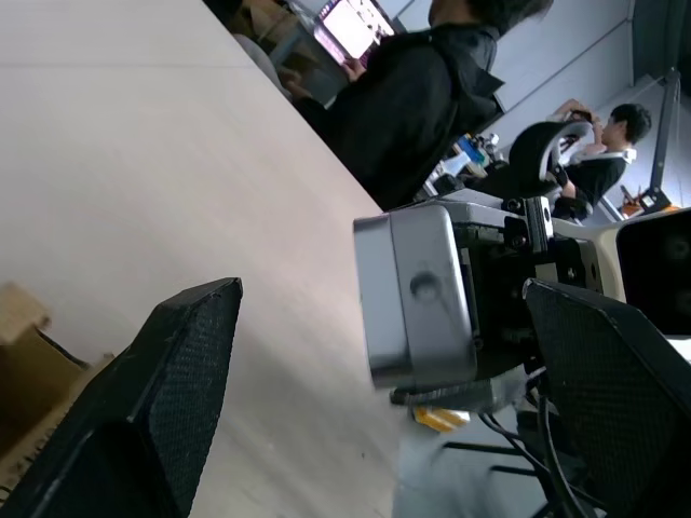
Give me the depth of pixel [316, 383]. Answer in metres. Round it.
0.31 metres

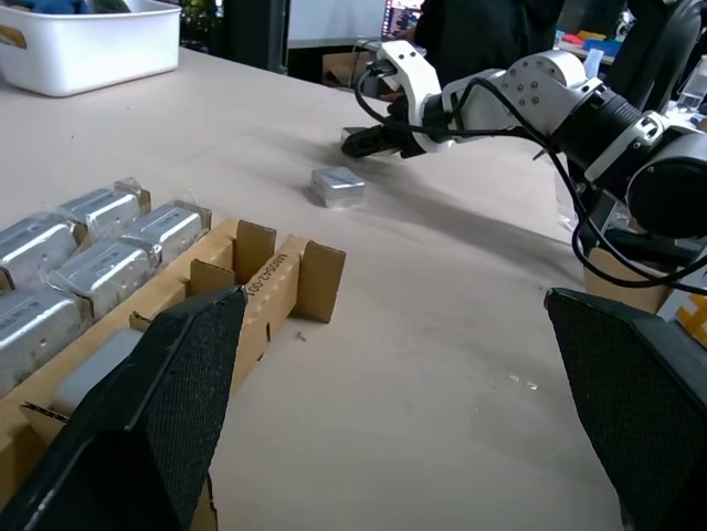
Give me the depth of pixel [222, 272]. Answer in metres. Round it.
0.22 metres

